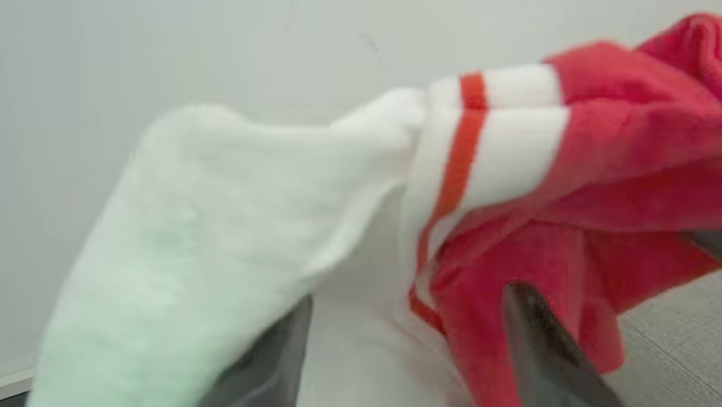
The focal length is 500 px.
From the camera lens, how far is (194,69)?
0.589 m

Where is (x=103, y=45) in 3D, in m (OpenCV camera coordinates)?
(-0.257, -0.157, 0.534)

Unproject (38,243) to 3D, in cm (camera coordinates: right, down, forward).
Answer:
(-36.7, 4.6, 58.8)

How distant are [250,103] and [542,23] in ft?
1.625

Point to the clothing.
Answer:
(231, 217)

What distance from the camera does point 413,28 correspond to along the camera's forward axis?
2.313ft

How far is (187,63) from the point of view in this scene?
0.583 meters

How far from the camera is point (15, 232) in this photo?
57.0cm

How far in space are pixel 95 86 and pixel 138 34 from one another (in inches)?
2.77

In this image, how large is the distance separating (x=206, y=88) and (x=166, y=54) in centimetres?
5.6

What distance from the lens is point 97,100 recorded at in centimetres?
55.3

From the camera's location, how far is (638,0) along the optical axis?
0.907m

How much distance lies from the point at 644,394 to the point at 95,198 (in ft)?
1.969

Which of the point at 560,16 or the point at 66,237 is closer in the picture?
the point at 66,237

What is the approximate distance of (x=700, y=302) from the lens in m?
0.404

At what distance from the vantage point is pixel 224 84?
614 millimetres
